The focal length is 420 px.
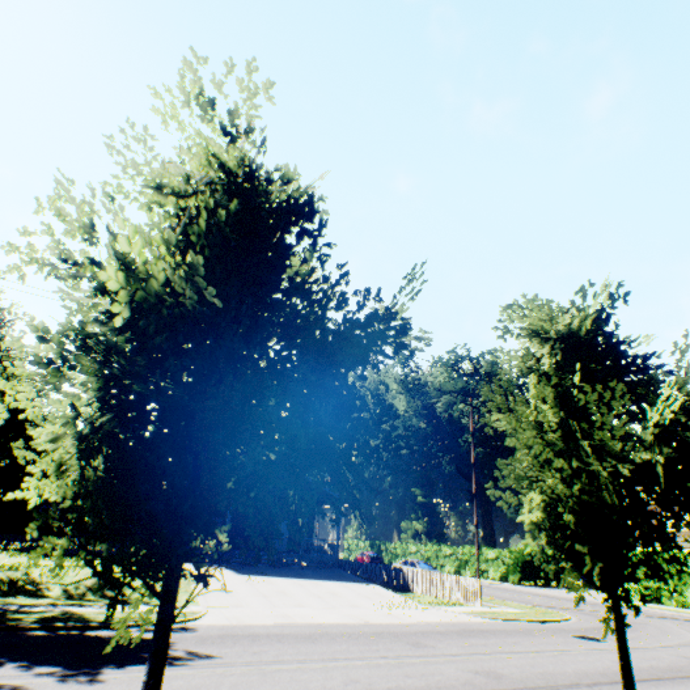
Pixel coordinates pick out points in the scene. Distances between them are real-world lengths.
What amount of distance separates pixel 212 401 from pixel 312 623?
514 inches

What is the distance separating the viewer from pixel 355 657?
947 centimetres

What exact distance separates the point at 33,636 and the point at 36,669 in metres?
2.93

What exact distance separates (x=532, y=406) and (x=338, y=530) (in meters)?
24.3

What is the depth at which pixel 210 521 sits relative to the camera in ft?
13.1

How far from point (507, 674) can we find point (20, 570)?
1782cm

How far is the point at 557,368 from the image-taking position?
7.33 metres

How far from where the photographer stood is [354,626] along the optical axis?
13040 mm

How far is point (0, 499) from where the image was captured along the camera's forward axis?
1117cm

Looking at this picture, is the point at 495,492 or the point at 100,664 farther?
the point at 100,664

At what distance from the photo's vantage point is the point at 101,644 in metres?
9.32

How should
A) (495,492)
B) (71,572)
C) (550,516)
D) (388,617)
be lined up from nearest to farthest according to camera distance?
(550,516) → (495,492) → (388,617) → (71,572)

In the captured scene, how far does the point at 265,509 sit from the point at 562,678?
31.0 feet

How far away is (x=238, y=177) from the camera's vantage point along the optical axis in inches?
182

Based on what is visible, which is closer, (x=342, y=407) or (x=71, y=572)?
(x=342, y=407)

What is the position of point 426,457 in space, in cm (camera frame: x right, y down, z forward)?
(1437, 2007, 7270)

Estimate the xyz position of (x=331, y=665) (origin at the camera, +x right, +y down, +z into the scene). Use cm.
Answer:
(-28, 698, 876)

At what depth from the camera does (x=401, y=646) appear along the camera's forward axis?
10886 millimetres

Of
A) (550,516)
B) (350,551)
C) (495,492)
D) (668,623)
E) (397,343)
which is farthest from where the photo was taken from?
(350,551)

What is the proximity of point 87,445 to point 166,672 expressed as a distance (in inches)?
269

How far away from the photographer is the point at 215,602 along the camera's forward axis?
51.0 ft

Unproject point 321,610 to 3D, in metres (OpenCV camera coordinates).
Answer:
(-0.89, 10.16, 15.49)

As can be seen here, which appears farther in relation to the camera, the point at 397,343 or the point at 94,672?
the point at 94,672
